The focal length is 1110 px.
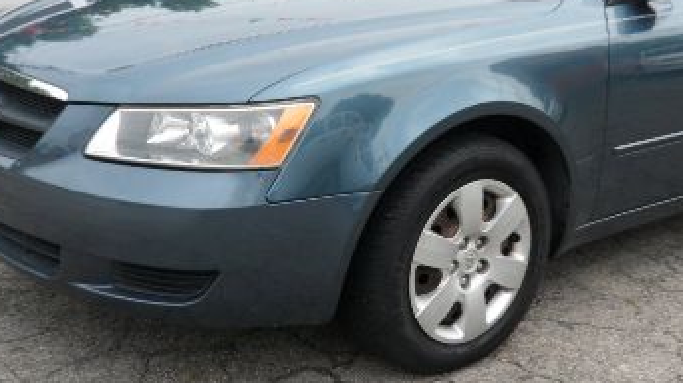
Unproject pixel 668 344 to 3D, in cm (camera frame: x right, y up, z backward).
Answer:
(100, -47, -337)

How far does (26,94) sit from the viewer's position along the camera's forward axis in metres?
2.99

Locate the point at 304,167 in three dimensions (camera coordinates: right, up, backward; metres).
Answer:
(-0.09, 0.06, -2.67)

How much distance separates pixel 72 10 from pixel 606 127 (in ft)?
5.41

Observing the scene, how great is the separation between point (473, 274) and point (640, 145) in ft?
2.57

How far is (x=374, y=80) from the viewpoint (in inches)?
110

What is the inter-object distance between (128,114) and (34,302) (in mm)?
1069

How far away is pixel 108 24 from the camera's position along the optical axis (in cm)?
317

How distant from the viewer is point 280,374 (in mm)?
3133

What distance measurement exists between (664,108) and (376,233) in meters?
1.20

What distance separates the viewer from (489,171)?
9.99ft

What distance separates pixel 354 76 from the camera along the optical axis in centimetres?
278

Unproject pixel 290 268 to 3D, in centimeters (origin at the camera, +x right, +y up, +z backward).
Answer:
(-12, -19, -275)

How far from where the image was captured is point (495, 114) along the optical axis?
3023mm

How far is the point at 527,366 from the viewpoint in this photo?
3.21 meters

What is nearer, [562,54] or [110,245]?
[110,245]

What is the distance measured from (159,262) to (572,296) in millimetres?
1611

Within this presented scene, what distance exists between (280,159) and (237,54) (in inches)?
13.3

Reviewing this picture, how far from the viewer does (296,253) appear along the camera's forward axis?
2727mm
